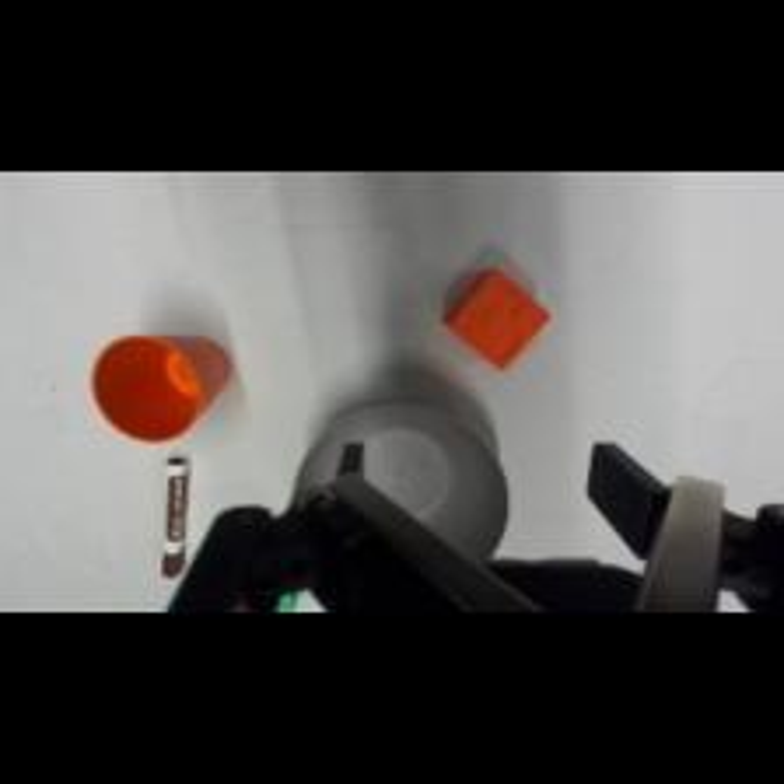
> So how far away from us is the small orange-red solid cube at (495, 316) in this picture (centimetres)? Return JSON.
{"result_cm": 31.5}
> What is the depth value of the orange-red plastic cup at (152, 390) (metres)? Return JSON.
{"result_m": 0.355}
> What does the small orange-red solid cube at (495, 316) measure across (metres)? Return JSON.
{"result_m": 0.058}
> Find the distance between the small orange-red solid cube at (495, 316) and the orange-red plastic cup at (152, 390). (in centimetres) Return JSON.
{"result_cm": 28.6}
